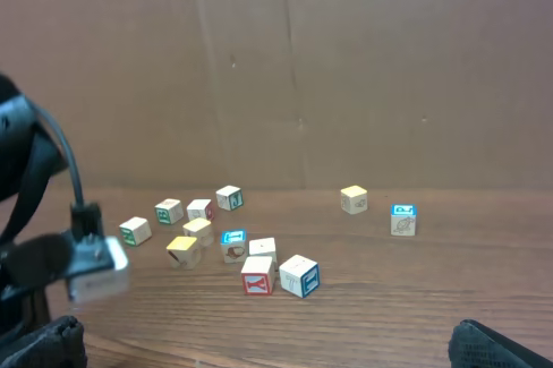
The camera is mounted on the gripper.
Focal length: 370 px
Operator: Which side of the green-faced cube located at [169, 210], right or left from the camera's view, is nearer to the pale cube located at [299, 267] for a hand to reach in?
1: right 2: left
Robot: 1: right
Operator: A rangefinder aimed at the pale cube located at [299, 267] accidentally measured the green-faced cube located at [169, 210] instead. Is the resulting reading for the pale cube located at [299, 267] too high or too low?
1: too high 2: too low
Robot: 1: too high
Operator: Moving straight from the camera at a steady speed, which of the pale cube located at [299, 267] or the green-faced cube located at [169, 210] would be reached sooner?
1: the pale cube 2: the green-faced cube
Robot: 1: the pale cube
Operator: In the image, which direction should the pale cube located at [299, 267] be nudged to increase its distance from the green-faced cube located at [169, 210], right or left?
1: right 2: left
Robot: 1: right
